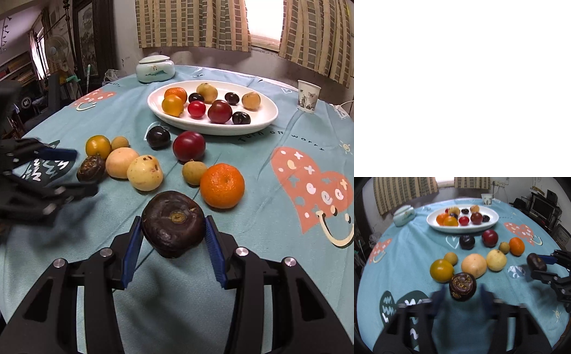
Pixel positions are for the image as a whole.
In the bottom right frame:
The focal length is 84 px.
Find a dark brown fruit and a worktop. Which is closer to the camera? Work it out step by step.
Dark brown fruit: at (462, 286), depth ≈ 11.0 cm
Worktop: at (408, 253), depth ≈ 18.6 cm
Comparison: 11.0 < 18.6
Closer: dark brown fruit
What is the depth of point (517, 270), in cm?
14.9
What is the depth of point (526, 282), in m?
0.13
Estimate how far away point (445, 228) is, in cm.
19.0
